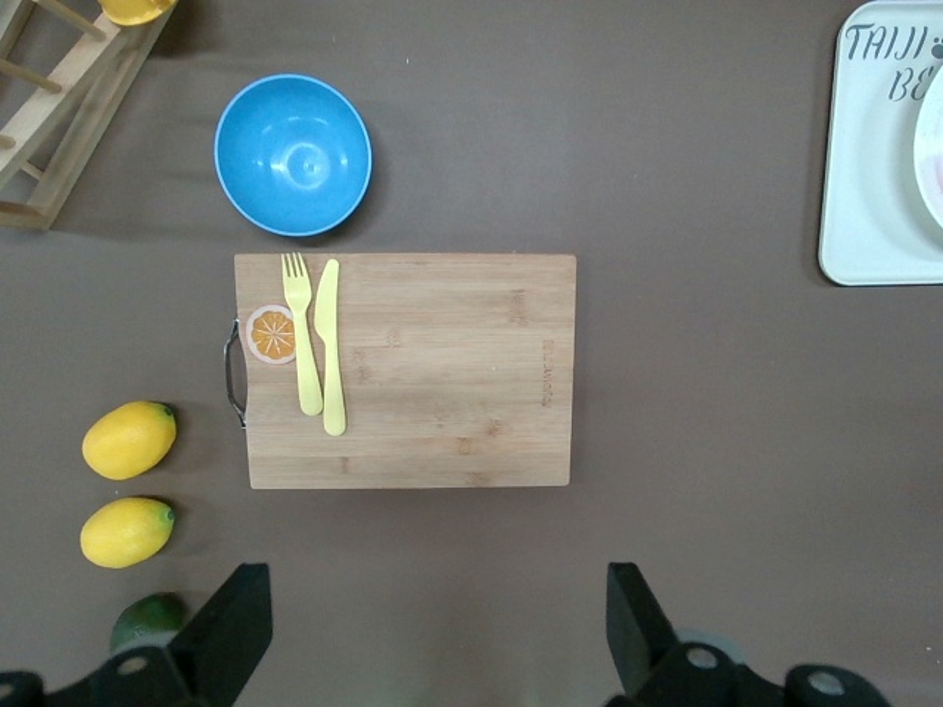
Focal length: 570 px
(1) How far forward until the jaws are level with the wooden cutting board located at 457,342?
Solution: 0.403 m along the approach axis.
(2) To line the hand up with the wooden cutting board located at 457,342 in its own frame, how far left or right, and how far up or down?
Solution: Move the gripper 0.009 m left and 0.044 m up.
